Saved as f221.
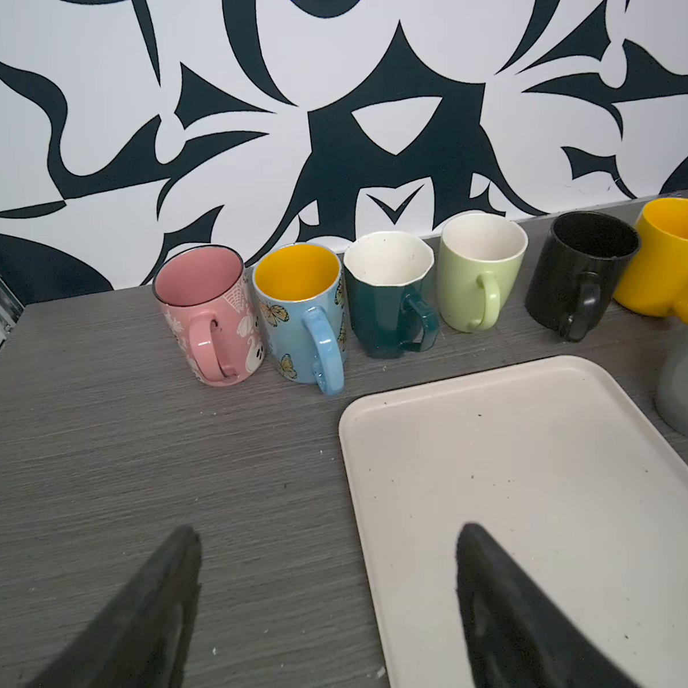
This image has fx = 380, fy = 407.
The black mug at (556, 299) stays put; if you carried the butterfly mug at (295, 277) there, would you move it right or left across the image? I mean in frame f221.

right

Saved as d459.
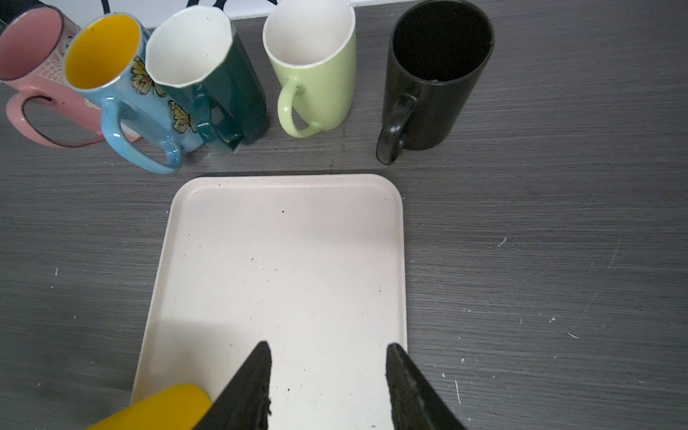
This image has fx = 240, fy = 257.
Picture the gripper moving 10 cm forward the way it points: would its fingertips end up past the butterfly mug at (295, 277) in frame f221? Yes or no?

No

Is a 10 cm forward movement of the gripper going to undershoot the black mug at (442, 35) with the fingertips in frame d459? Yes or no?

Yes

